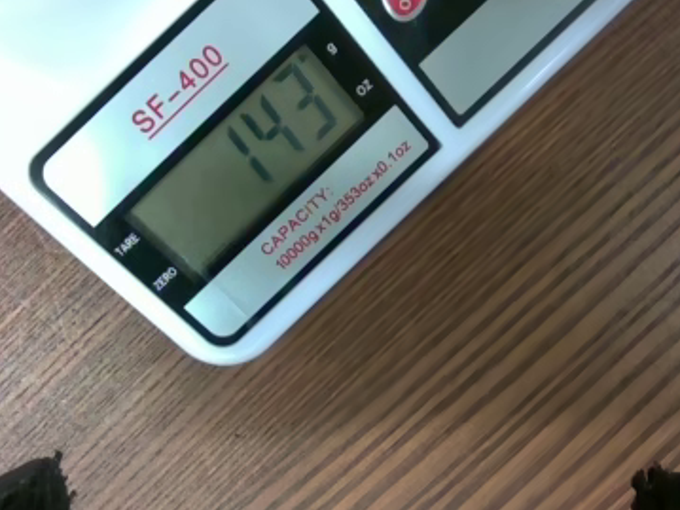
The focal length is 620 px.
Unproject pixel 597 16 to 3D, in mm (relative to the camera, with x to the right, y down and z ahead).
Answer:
(59, -54, 138)

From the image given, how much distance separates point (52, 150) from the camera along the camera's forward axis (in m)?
0.12

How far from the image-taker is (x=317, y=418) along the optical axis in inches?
6.35

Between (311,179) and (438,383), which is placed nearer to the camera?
(311,179)

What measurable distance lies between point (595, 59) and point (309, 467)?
130 mm

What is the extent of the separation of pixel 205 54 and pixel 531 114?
0.268 ft

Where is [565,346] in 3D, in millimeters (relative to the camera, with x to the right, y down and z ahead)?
(62, 25, 166)

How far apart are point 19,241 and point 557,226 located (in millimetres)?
134

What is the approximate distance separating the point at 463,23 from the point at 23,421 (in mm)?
141

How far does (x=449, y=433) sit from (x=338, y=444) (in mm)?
31

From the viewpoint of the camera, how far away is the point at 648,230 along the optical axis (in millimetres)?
163

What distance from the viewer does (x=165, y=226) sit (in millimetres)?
132

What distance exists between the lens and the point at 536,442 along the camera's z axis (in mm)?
168

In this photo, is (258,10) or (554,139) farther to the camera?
(554,139)

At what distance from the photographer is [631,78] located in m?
0.16

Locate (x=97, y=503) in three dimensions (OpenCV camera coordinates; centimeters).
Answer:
(-6.2, 6.4, 15.9)

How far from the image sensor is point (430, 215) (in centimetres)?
15.7

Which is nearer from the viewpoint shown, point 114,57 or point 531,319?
point 114,57

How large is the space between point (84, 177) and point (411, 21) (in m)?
0.07

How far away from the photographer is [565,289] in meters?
0.16

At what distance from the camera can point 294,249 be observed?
13.7cm
